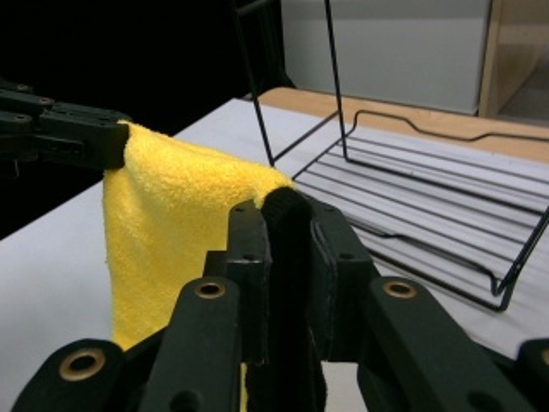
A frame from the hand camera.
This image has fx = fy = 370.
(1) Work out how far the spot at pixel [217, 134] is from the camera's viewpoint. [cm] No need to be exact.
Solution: roughly 55 cm
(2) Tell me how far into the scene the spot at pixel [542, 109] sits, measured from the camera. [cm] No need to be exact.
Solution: roughly 149 cm
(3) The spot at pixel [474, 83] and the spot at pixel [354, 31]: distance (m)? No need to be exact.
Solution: roughly 0.51 m
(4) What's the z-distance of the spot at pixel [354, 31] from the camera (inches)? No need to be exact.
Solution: roughly 61 in
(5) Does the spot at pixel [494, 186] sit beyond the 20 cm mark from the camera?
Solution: yes
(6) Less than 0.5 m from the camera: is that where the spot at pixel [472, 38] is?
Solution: no
